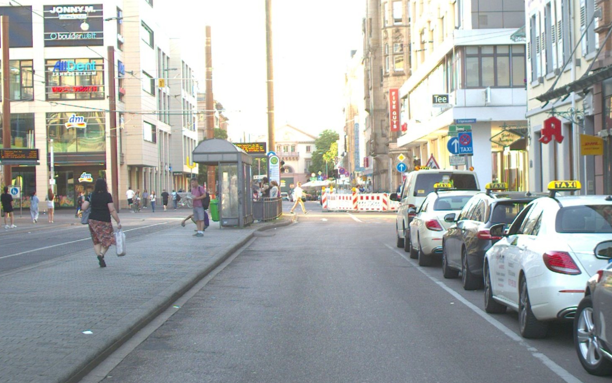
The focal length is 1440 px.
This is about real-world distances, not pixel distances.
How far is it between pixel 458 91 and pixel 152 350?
55.5m

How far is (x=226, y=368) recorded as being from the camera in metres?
12.3

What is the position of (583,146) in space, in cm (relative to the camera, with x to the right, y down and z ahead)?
(783, -125, 4046)

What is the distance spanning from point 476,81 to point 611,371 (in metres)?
50.4

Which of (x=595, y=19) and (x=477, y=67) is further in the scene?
(x=477, y=67)

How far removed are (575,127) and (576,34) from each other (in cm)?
409

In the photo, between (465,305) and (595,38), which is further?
(595,38)

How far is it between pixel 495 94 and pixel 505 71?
1.14 metres

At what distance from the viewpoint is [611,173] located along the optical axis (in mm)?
34350

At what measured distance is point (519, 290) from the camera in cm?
1559

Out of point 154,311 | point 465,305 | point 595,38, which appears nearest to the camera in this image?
point 154,311

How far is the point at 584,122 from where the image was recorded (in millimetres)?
37111

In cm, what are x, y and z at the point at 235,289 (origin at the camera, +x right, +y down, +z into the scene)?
(-110, 150, 2225)

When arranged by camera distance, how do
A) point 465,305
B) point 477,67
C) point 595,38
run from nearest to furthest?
point 465,305 < point 595,38 < point 477,67

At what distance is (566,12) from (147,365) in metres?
30.5

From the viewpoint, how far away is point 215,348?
1376 centimetres

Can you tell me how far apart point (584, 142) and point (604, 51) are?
4481 millimetres

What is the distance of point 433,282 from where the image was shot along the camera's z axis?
23.8 meters

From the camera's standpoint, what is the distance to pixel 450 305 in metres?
18.9

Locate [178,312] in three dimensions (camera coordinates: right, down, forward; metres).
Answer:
(-1.61, 1.51, 18.11)

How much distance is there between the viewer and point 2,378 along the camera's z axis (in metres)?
10.6

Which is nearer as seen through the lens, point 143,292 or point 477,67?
point 143,292

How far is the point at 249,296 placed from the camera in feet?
67.8
